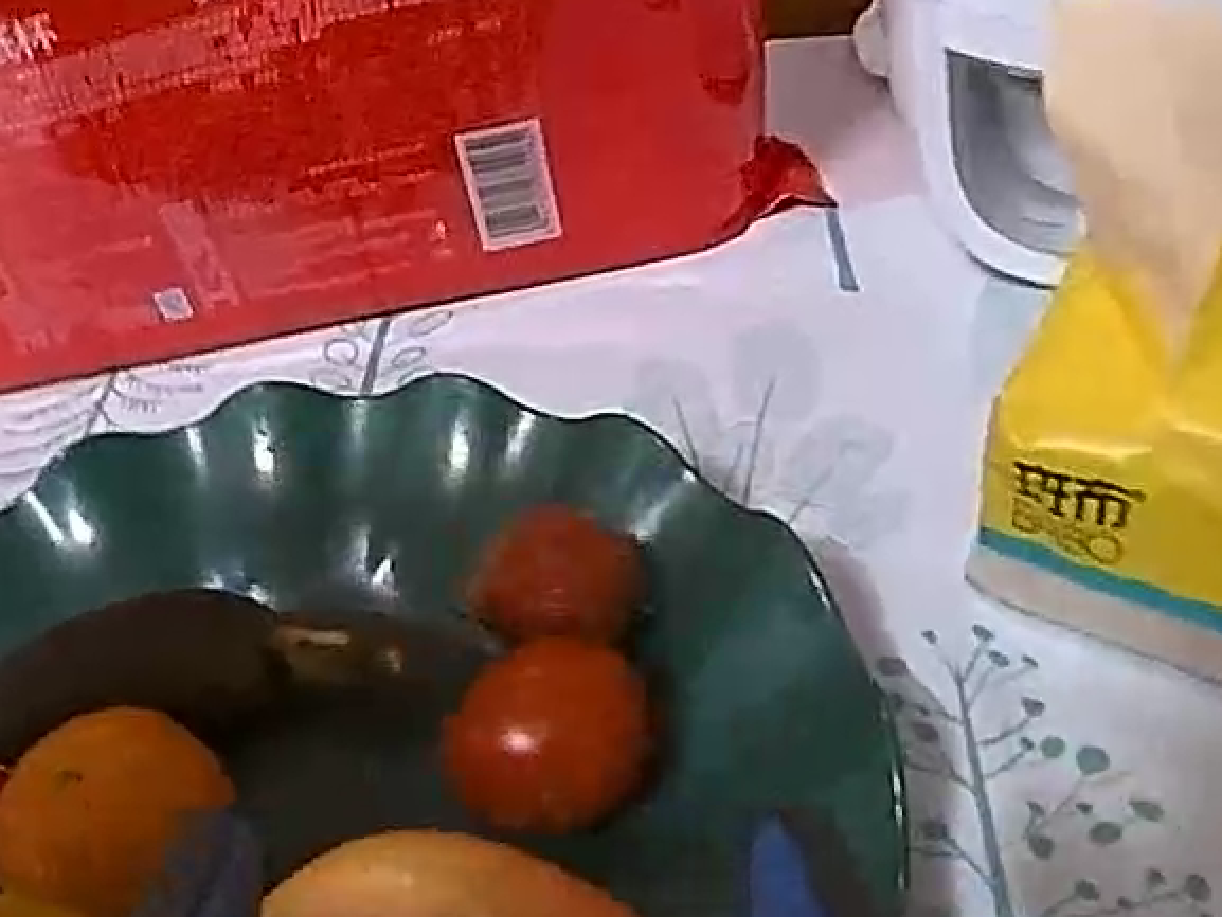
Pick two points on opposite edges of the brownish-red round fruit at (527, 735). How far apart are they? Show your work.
Real size ≈ 3.7 cm
Opposite edges: (443, 735), (651, 735)
Apparent size = 651 - 443 = 208 px
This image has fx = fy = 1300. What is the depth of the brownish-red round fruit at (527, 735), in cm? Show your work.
Depth = focal length · real size / apparent size = 1300 · 3.7 / 208 = 23.1 cm
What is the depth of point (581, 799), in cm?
21.8
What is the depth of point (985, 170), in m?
0.309
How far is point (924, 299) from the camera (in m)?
0.332
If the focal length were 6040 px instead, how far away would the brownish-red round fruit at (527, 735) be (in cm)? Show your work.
Depth = focal length · real size / apparent size = 6040 · 3.7 / 208 = 107.4 cm
